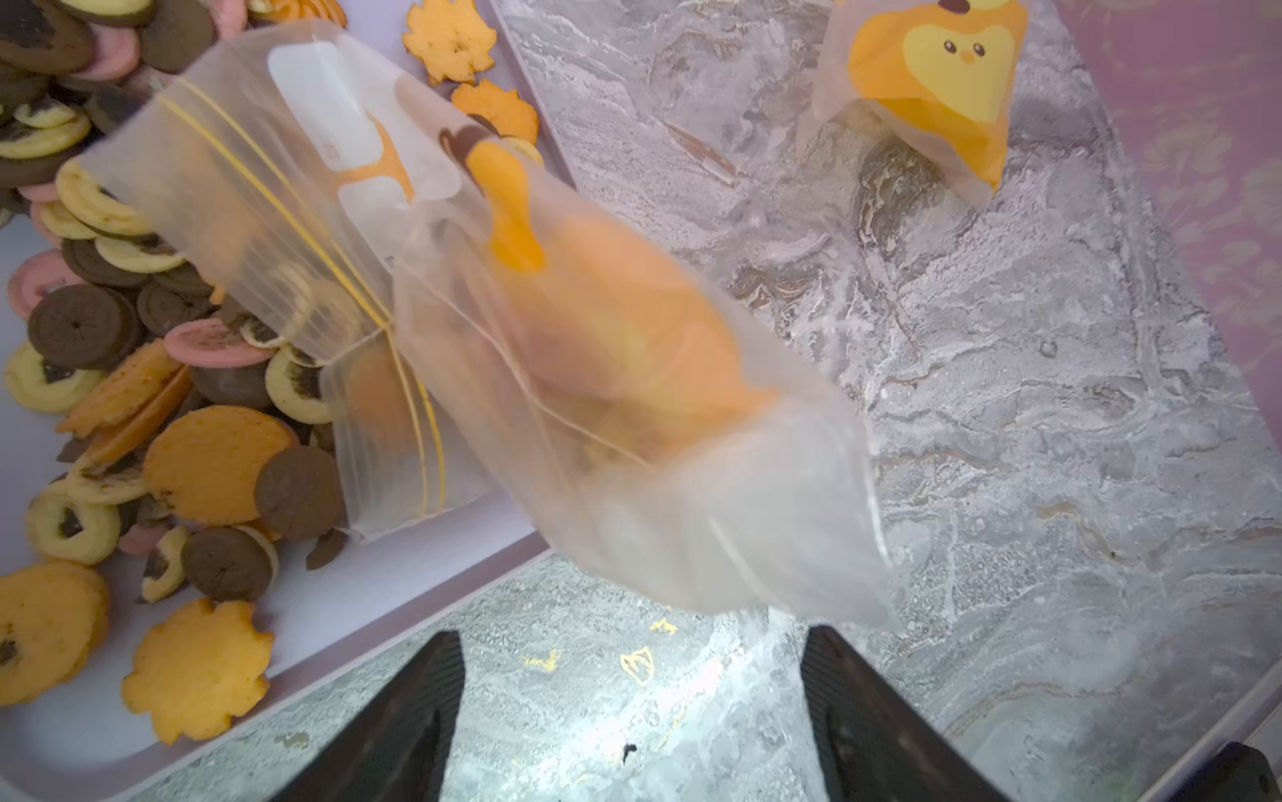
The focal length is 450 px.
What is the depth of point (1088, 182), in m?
0.312
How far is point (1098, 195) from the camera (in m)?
0.312
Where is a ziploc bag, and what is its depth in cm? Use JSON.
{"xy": [923, 59], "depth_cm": 23.1}
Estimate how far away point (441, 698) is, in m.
0.085
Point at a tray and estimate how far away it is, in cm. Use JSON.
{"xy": [411, 589], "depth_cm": 18.9}
